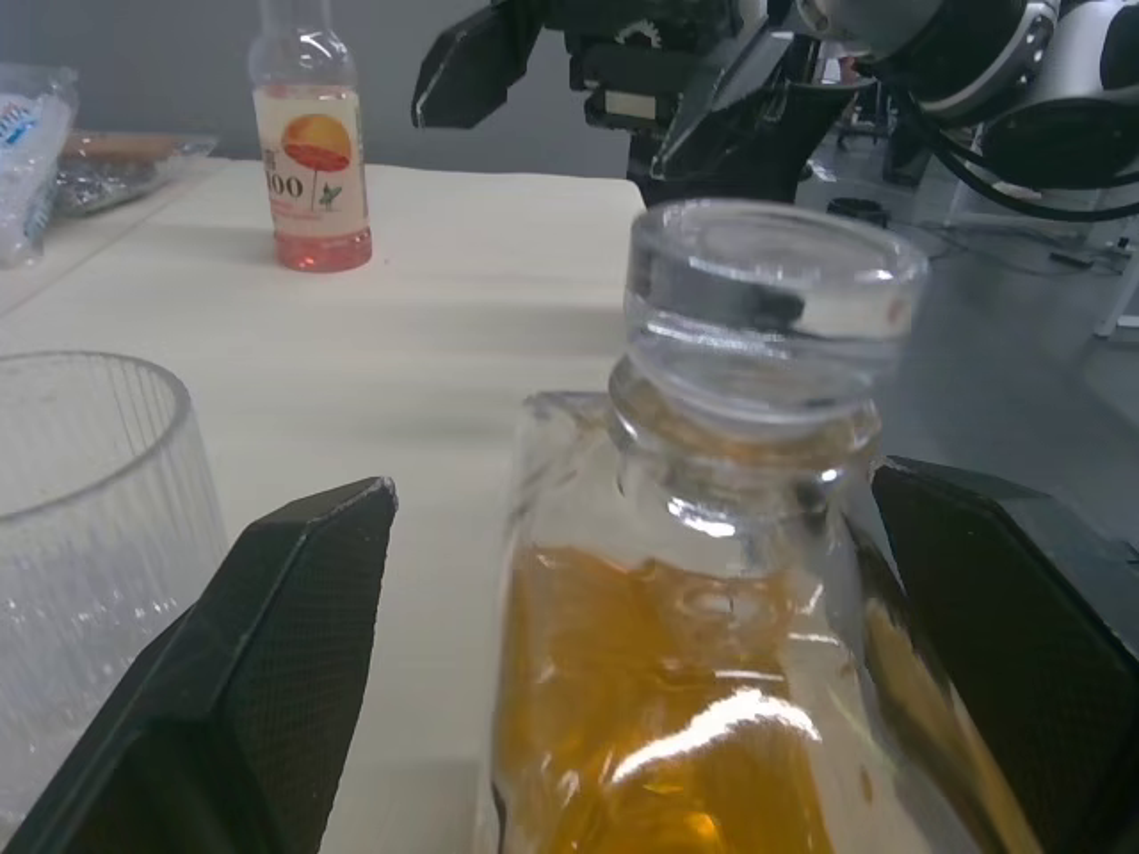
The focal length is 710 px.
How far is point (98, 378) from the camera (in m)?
0.17
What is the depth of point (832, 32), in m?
0.31
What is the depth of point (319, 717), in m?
0.07
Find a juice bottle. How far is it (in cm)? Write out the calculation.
Location: (303, 70)
Edge pixels: (259, 140), (360, 128)
Apparent size = √((360 - 259)² + (140 - 128)²) = 102 px
Actual size ≈ 6.0 cm
Distance from the camera = focal length × actual size / apparent size = 710 × 6.0 / 102 = 41.8 cm
